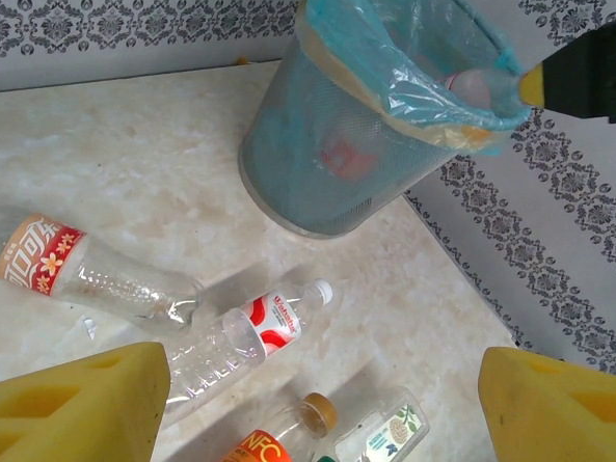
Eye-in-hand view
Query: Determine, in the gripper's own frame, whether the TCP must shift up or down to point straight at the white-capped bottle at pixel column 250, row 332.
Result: It's down.
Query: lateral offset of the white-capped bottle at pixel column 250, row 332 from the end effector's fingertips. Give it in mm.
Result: My estimate is 69 mm left.
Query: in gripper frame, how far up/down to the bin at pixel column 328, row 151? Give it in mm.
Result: The gripper should go 54 mm down.
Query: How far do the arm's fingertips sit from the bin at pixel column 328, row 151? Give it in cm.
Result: Estimated at 34.8 cm.
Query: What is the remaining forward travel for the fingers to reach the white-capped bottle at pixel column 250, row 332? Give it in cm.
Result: Approx. 23.0 cm.
